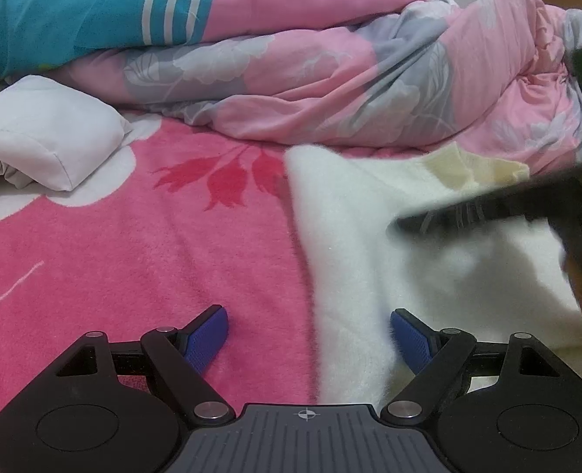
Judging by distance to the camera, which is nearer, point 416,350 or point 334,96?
point 416,350

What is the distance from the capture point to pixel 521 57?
1.203 feet

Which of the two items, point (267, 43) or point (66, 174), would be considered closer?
point (66, 174)

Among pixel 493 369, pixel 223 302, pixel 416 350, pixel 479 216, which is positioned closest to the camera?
pixel 493 369

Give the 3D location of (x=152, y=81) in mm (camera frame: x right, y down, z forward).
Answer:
(-157, -172, 315)

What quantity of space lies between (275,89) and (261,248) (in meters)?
0.21

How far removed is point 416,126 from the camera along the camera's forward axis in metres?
0.35

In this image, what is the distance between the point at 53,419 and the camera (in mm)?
49

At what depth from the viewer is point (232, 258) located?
18.9cm

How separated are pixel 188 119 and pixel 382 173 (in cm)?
22.1

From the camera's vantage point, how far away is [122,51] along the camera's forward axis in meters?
0.30

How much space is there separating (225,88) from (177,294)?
253 millimetres

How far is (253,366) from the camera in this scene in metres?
0.13

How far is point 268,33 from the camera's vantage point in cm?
33.3

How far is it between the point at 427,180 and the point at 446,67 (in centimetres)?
14.8

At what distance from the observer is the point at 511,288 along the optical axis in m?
0.17

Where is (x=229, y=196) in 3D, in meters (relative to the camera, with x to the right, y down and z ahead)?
(-0.048, -0.031, 0.249)

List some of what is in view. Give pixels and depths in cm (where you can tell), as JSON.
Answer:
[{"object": "white fleece garment", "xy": [394, 213]}, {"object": "bed", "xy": [88, 257], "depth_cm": 16.8}]
